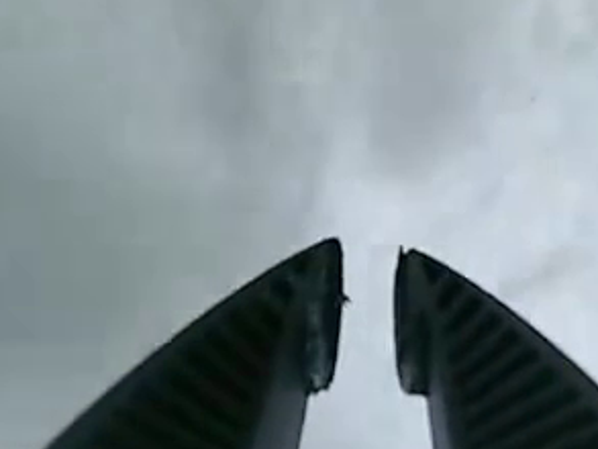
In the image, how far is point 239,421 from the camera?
102mm

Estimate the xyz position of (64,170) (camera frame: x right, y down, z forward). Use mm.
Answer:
(-35, -8, 142)

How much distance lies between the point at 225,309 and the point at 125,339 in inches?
1.59

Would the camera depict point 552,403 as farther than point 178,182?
No

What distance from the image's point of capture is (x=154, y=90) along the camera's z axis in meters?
0.135

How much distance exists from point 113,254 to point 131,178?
13mm

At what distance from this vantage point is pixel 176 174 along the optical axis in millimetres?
141

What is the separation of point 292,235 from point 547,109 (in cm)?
4.3

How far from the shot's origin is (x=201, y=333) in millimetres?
115

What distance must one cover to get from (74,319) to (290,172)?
44mm

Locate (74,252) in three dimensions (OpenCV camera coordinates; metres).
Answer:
(-0.034, 0.004, 0.148)

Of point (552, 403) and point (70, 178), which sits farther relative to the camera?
point (70, 178)

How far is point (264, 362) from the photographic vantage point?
0.364 feet

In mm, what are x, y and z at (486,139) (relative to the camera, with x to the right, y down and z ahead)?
(27, -12, 131)

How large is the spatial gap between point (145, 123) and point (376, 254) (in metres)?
0.040

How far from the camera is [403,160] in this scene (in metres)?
0.134

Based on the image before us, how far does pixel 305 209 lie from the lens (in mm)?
140

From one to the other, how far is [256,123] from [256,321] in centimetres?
3.2

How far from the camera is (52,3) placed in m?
0.132

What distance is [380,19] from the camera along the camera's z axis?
0.414 ft
